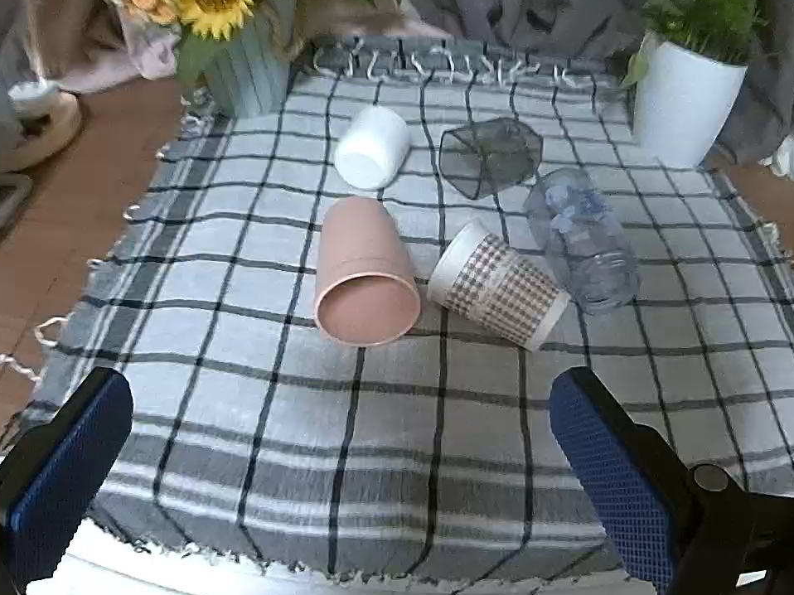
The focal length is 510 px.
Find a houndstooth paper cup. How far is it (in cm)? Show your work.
Position in the image: (496, 286)
Endpoints: (479, 326), (519, 254)
Apparent size = sqrt((519 - 479)^2 + (326 - 254)^2) = 82 px
Real size ≈ 6.0 cm
Distance = focal length * real size / apparent size = 510 * 6.0 / 82 = 37.3 cm
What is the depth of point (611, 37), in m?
0.635
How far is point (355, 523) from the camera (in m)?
0.271
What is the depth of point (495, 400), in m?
0.329
